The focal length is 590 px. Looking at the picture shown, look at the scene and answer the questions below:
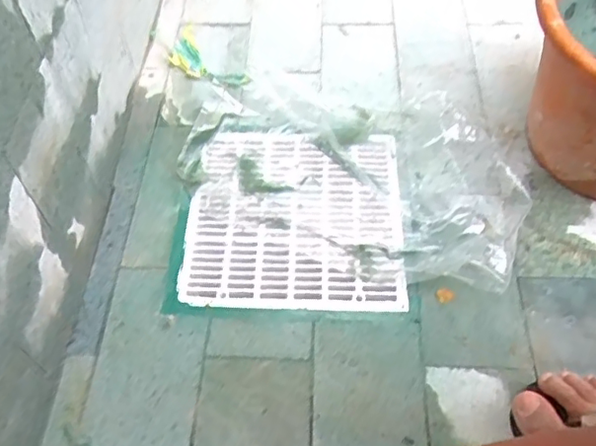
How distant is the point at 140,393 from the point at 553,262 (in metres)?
0.424

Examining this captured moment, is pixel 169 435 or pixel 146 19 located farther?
pixel 146 19

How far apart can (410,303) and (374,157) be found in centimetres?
18.8

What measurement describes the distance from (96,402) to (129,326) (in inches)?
2.96

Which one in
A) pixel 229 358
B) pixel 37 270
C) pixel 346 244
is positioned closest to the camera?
pixel 37 270

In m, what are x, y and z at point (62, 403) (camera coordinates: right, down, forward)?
(-0.212, 0.162, 0.528)

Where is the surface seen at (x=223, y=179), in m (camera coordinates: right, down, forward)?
(-0.085, -0.050, 0.665)

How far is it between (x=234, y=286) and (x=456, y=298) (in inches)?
8.69

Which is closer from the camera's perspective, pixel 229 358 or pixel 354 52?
pixel 229 358

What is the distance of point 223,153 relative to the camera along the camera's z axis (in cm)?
68.9

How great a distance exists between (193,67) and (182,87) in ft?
0.109

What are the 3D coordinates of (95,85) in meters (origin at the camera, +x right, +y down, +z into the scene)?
(-0.211, -0.143, 0.609)

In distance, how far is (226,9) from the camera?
0.846 metres

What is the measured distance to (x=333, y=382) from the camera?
0.530 m

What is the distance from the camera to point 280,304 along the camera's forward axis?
585 mm

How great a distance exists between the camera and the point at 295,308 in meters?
0.580

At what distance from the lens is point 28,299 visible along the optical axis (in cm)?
48.2

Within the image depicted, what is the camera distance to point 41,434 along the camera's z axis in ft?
1.658

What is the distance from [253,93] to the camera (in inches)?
28.15

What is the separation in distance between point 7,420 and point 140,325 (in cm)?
14.4

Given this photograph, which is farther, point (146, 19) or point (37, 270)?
point (146, 19)

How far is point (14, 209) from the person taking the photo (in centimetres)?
45.4

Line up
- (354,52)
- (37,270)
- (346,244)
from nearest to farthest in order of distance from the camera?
(37,270), (346,244), (354,52)
